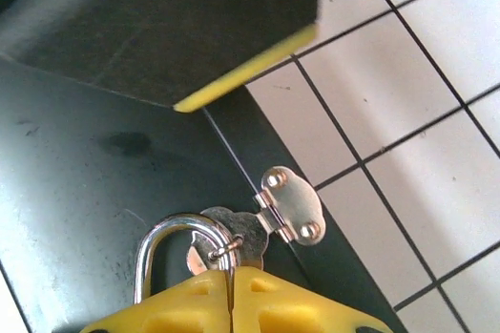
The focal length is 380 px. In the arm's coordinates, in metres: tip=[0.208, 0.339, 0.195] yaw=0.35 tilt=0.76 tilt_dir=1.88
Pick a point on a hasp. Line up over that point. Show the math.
Hasp: pixel (292, 203)
Going straight down, the gripper lands at: (219, 272)
Error right in the image ≈ 0.016 m
Error up in the image ≈ 0.021 m
Image right, in the arm's axes = (cos(yaw), sin(yaw)) = (cos(0.35), sin(0.35)) = (0.939, 0.343)
Image up, in the arm's axes = (-sin(yaw), cos(yaw)) = (-0.343, 0.939)
Move = error right · image right + error up · image up = 0.016 · (0.939, 0.343) + 0.021 · (-0.343, 0.939) = (0.008, 0.025) m
Goal = tip + move = (0.208, 0.339) + (0.008, 0.025) = (0.216, 0.364) m
Distance to move = √(0.008² + 0.025²) = 0.026 m
Lined up before the move (within 0.02 m)? 0.026 ≥ 0.02, so no
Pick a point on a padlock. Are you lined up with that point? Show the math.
Padlock: pixel (175, 222)
Going straight down, the gripper lands at: (219, 272)
Error right in the image ≈ -0.015 m
Error up in the image ≈ 0.017 m
Image right, in the arm's axes = (cos(yaw), sin(yaw)) = (cos(0.35), sin(0.35)) = (0.939, 0.343)
Image up, in the arm's axes = (-sin(yaw), cos(yaw)) = (-0.343, 0.939)
Move = error right · image right + error up · image up = -0.015 · (0.939, 0.343) + 0.017 · (-0.343, 0.939) = (-0.020, 0.011) m
Goal = tip + move = (0.208, 0.339) + (-0.020, 0.011) = (0.188, 0.350) m
Distance to move = √((-0.020)² + 0.011²) = 0.023 m
Lined up (within 0.02 m)? 0.023 ≥ 0.02, so no
